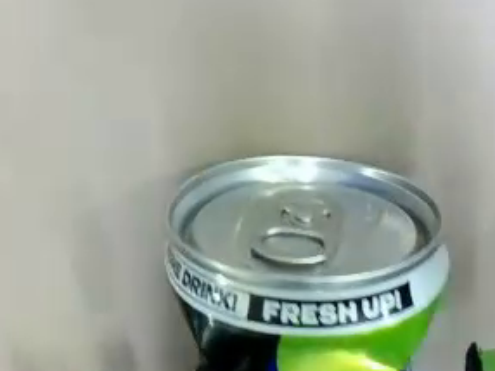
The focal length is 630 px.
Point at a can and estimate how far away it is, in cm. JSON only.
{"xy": [307, 262], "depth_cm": 10.3}
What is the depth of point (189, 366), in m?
0.172
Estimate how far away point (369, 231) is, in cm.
11.2
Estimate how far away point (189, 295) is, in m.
0.109
